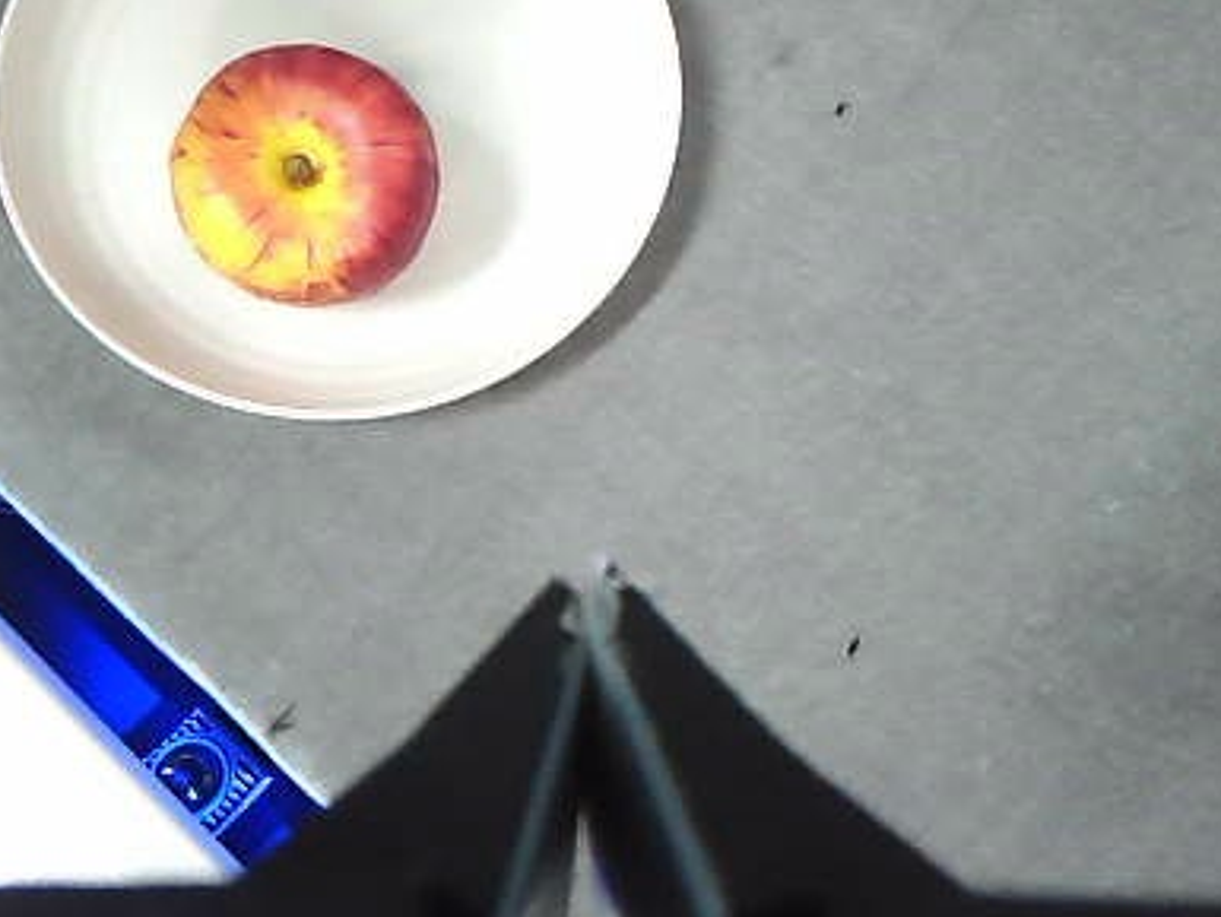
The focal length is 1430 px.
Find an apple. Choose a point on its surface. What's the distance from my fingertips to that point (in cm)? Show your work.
Where the fingertips would meet: at (604, 611), depth ~ 13.4 cm
Apple: at (302, 150), depth ~ 37.4 cm
Forward = object depth - fingertip depth = 37.4 - 13.4 = 24.0 cm
Right of the fingertips ~ -7.9 cm
Down from the fingertips ~ -7.4 cm
Distance = sqrt(forward**2 + right**2 + down**2) = sqrt(24.0**2 + (-7.9)**2 + (-7.4)**2) = 26.3 cm
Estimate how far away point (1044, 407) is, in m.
0.425
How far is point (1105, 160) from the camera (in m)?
0.444
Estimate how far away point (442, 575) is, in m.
0.410
